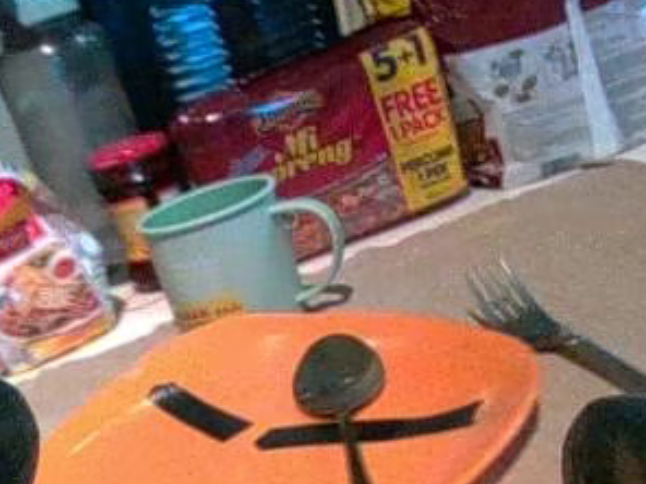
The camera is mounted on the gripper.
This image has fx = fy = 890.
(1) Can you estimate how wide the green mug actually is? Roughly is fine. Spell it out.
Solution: Eleven centimetres
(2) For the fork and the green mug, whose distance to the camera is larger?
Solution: The green mug
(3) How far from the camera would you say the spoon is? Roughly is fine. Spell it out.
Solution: Thirty-five centimetres
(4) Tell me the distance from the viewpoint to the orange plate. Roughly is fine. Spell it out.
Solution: Thirty-seven centimetres
